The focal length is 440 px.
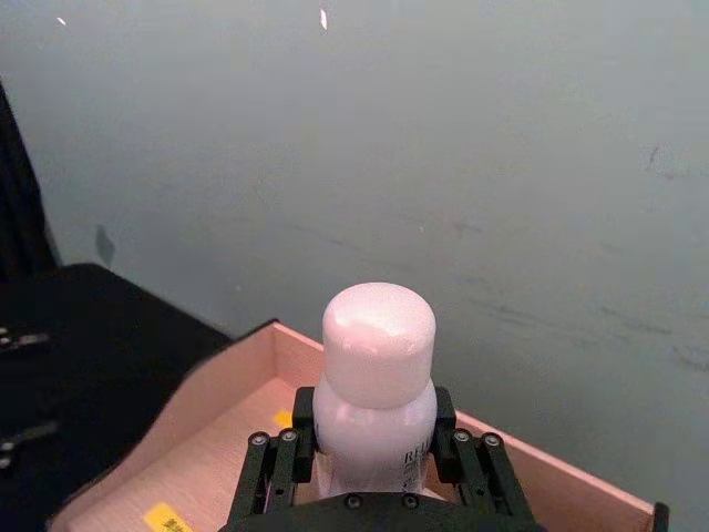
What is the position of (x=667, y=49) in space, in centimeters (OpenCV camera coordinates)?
(16.3, -11.2, 22.4)

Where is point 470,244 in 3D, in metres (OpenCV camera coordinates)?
(0.090, -0.017, 0.329)

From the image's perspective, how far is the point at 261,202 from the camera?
454mm

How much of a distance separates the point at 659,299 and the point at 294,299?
33.0cm

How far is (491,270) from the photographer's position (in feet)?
1.07

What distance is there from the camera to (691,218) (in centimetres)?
24.2

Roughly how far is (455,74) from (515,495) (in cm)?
26.1

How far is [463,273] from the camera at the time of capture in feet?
1.12

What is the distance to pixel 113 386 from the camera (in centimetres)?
48.8

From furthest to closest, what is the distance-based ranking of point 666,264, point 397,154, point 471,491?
point 397,154
point 666,264
point 471,491

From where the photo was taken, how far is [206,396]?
319 millimetres

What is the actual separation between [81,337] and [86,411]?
152mm

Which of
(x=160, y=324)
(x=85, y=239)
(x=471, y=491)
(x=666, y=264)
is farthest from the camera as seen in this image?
(x=85, y=239)

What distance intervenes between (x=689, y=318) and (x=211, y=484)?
316 millimetres

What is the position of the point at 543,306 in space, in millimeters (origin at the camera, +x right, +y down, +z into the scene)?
(138, 29, 312)

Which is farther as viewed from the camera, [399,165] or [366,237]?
[366,237]

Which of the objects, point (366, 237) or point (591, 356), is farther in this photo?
point (366, 237)

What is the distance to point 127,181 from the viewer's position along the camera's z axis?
1.992 feet

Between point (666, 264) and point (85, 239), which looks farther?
point (85, 239)

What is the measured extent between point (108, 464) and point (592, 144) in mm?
468

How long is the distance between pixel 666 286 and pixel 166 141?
0.51 meters

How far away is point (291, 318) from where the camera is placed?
1.614 feet

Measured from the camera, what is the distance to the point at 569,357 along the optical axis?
313 mm
